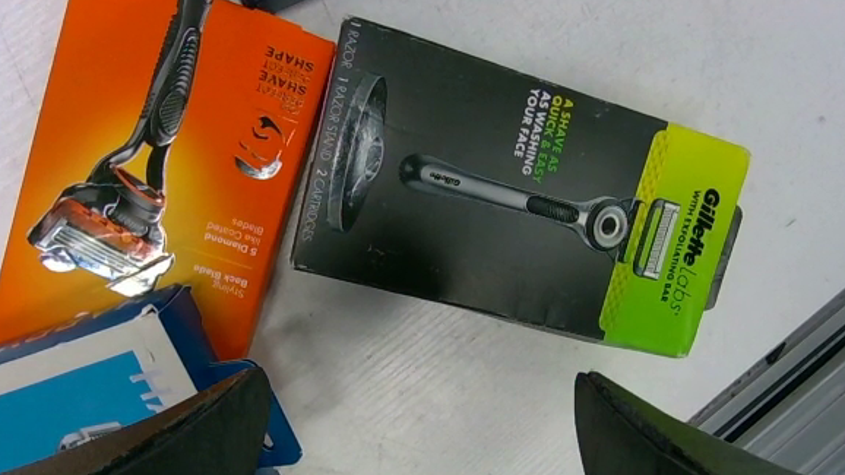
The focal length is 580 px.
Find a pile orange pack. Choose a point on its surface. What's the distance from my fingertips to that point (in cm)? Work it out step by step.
Where the fingertips would meet: pixel (423, 381), depth ~ 14.9 cm
Pile orange pack: pixel (180, 104), depth ~ 22.9 cm
Ahead = object depth - fingertip depth = 22.9 - 14.9 = 8.0 cm
Right of the fingertips ~ -10.0 cm
Down from the fingertips ~ -10.1 cm
Straight-line distance = sqrt(ahead**2 + right**2 + down**2) = sqrt(8.0**2 + (-10.0)**2 + (-10.1)**2) = 16.3 cm
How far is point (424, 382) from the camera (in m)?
0.30
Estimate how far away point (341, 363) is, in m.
0.29
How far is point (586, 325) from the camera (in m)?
0.25
